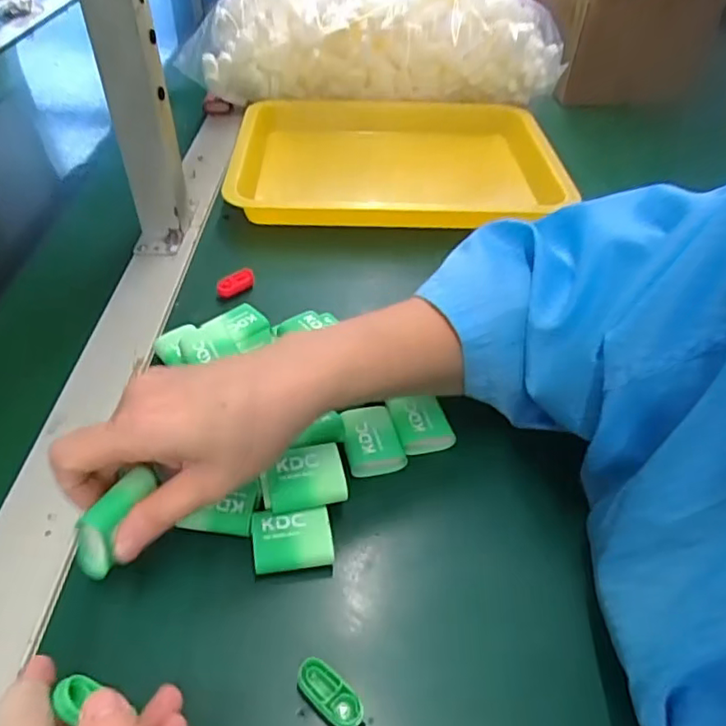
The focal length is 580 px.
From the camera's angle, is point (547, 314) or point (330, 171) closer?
point (547, 314)

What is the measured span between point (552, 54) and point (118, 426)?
0.677 metres

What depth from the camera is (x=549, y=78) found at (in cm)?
71.6

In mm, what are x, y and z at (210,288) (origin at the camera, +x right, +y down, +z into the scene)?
(-126, -61, 468)

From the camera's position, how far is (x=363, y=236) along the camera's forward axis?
567 millimetres

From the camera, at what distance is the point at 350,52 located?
27.18 inches

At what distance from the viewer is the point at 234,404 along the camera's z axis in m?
0.258

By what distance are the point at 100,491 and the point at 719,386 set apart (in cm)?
27.3

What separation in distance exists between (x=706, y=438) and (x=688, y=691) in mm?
103

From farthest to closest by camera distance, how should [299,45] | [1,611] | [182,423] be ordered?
[299,45], [1,611], [182,423]

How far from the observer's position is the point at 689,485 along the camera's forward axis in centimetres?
25.2

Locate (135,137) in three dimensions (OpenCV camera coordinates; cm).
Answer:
(-18.6, -18.3, 46.7)

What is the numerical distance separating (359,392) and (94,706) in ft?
0.564

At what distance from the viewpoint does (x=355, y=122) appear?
2.379 feet

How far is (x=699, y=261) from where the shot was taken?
0.255 m

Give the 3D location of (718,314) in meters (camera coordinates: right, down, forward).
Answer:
(0.150, -0.020, 0.256)

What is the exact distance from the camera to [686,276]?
25.7 cm

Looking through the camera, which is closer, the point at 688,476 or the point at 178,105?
the point at 688,476

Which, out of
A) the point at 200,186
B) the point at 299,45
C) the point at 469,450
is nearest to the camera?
the point at 469,450

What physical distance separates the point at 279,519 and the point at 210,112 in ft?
2.018

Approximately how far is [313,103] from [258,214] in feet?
0.824

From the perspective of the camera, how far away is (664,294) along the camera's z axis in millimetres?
261

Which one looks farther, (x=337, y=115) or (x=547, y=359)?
(x=337, y=115)
